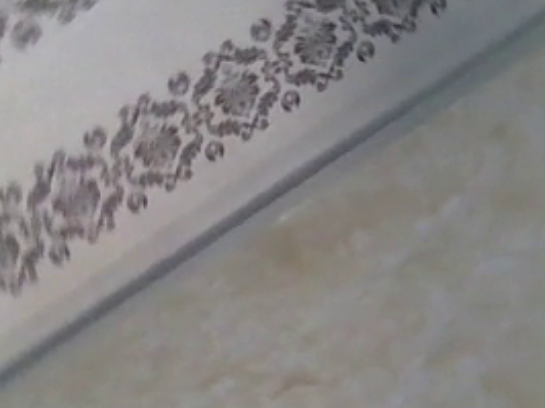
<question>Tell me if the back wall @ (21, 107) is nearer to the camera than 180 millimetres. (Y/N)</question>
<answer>N</answer>
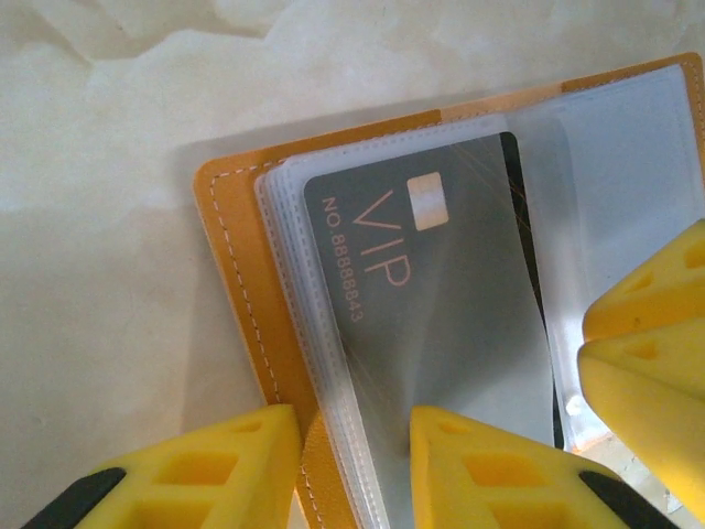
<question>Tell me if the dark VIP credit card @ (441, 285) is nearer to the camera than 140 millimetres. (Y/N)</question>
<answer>Y</answer>
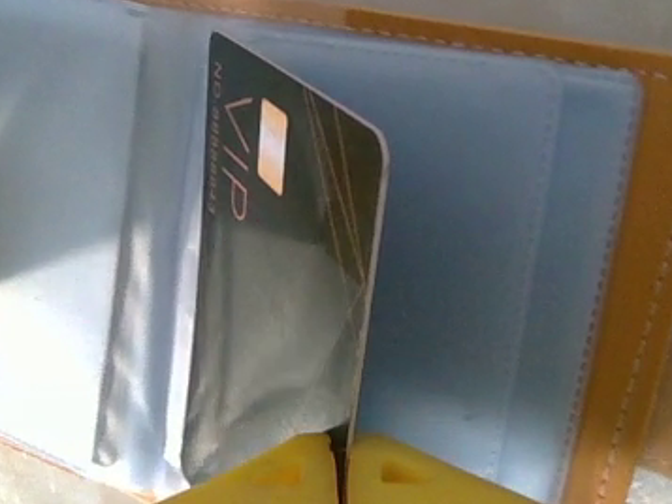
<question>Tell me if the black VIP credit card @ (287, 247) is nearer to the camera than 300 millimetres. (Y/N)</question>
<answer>Y</answer>
